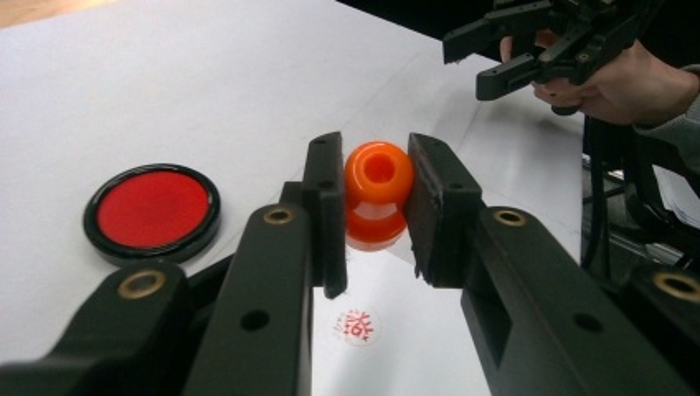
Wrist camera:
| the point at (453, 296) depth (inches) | 8 |
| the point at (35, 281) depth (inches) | 7 |
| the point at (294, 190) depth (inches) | 4 |
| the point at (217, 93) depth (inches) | 12 |
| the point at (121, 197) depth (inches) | 8 |
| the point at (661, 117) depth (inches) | 12 |
